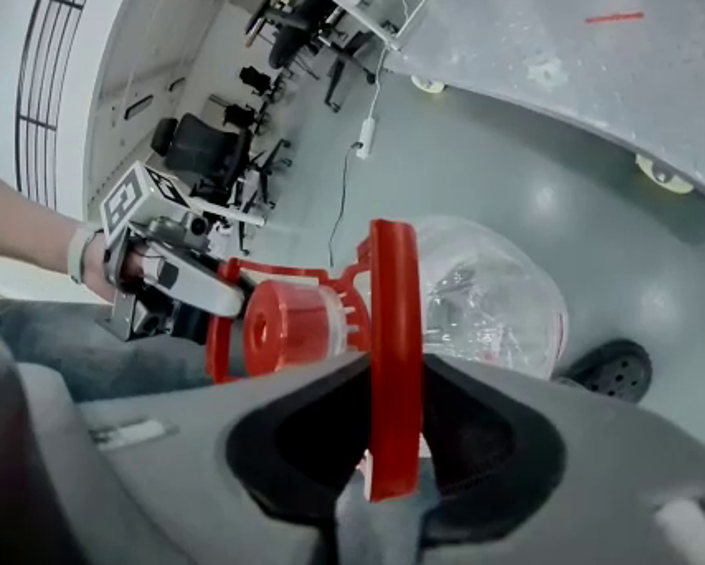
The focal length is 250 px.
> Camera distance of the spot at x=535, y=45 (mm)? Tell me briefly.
The spot at x=535, y=45 lies at roughly 275 mm from the camera.
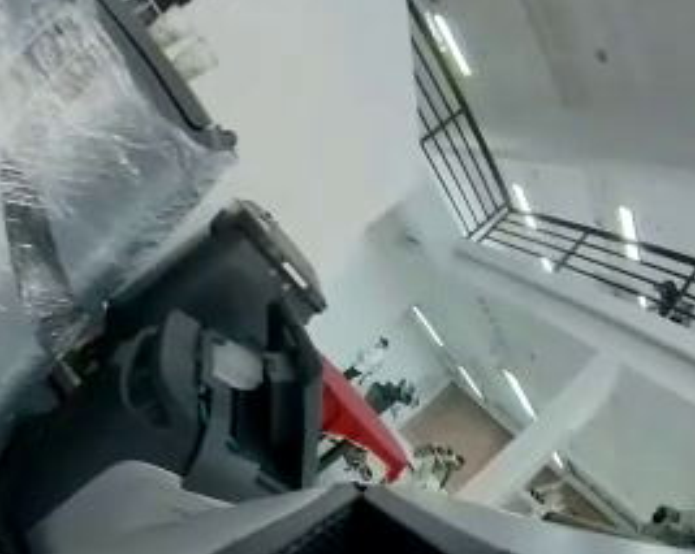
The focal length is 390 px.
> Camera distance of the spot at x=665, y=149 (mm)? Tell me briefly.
The spot at x=665, y=149 lies at roughly 3984 mm from the camera.
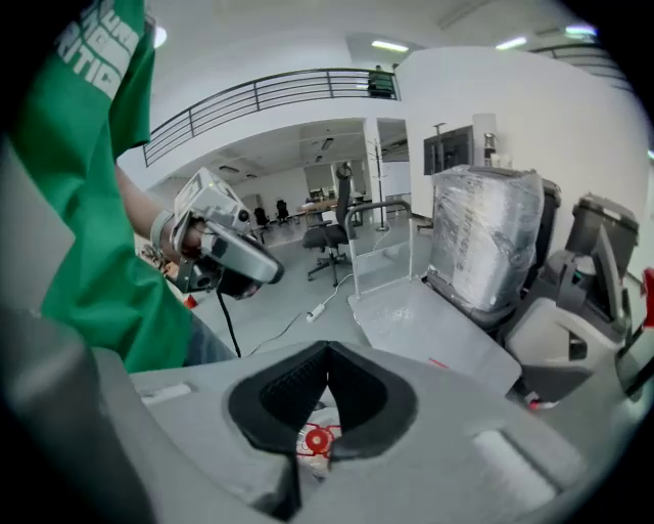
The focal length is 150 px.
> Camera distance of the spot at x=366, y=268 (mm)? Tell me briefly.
The spot at x=366, y=268 lies at roughly 1056 mm from the camera.
